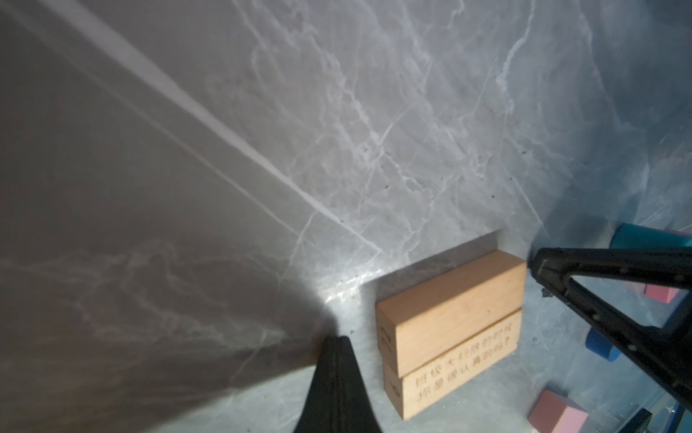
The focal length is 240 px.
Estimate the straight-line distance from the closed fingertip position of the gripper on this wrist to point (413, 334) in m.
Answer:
0.03

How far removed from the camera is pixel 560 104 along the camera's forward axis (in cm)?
12.0

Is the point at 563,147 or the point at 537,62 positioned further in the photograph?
the point at 563,147

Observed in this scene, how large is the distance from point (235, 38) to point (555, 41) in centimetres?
13.5

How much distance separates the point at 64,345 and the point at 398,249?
104 millimetres

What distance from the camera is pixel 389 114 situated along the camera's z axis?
0.275 feet

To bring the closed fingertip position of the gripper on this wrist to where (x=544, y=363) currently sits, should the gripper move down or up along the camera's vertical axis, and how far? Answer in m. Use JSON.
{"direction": "down", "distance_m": 0.057}

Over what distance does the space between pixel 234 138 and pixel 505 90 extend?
0.11 m

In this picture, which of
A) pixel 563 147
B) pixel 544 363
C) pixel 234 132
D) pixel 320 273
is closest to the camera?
pixel 234 132

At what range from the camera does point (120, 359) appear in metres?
0.07

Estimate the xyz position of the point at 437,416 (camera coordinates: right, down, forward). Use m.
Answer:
(0.059, 0.113, 0.143)

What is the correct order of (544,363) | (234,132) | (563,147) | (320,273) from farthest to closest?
(544,363) → (563,147) → (320,273) → (234,132)

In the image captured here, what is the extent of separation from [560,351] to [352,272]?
21.6 cm

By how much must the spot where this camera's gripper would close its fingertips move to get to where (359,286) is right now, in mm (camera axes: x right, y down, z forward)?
(10, -23, 2)

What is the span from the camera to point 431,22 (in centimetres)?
8.2

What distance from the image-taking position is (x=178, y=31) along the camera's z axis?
0.187 ft

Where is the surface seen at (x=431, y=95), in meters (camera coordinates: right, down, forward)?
(0.035, -0.040, 0.089)

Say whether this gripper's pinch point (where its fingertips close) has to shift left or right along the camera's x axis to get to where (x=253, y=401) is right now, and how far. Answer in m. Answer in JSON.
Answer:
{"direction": "left", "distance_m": 0.030}

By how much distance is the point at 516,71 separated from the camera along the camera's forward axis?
0.338ft

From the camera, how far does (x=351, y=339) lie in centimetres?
10.1

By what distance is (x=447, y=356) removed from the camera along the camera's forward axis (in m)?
0.10

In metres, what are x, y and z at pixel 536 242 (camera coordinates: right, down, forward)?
(0.116, 0.016, 0.141)

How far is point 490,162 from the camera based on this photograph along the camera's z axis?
4.31 inches

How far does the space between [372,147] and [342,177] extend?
0.57 inches

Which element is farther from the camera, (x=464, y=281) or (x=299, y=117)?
(x=464, y=281)

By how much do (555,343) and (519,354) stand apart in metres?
0.05
